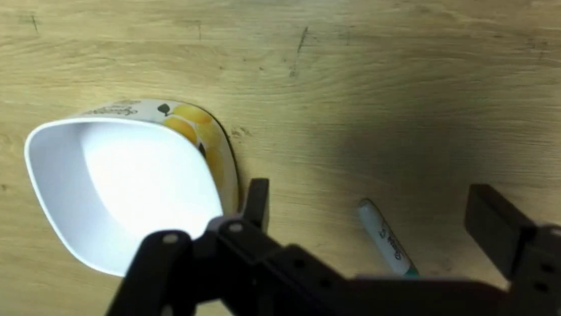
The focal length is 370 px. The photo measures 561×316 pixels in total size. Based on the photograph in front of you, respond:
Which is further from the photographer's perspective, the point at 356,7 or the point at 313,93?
the point at 313,93

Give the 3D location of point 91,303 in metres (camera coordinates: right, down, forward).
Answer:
(-0.261, 0.202, 0.519)

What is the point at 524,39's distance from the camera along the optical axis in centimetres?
26.5

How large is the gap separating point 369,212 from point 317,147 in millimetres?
80

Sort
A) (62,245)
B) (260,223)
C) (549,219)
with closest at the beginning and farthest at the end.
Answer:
(260,223)
(549,219)
(62,245)

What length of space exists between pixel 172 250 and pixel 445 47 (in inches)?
10.13

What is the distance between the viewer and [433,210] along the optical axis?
0.346 metres

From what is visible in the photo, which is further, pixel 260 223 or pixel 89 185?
pixel 89 185

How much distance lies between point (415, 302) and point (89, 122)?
366 millimetres

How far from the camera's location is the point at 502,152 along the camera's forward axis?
1.006 feet

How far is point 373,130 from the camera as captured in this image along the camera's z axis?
0.320 m

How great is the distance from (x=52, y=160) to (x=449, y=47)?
0.359 metres

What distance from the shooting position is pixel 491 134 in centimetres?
30.2

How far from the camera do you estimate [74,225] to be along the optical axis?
14.89 inches

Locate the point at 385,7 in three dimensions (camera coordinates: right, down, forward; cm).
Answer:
(7.8, -11.2, 27.3)

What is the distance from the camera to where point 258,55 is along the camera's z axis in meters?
0.308

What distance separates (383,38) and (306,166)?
13.1 centimetres

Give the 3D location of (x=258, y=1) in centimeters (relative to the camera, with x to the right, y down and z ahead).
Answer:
(-1.7, -12.1, 28.7)

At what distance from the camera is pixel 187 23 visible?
30.6cm

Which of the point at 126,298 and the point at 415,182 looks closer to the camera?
the point at 126,298

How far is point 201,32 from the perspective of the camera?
0.308m

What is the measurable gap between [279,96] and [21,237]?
395 millimetres

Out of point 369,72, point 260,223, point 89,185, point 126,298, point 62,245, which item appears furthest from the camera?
point 62,245
